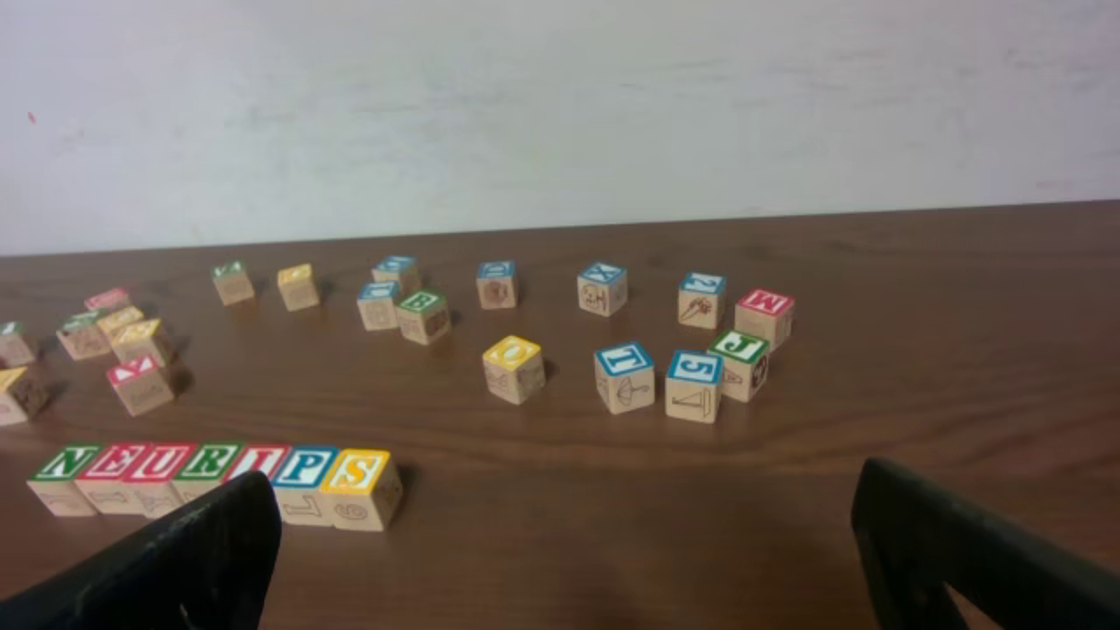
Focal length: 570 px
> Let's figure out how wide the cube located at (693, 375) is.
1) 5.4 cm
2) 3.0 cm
2) 3.0 cm
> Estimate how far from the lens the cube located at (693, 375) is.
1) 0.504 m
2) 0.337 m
2) 0.337 m
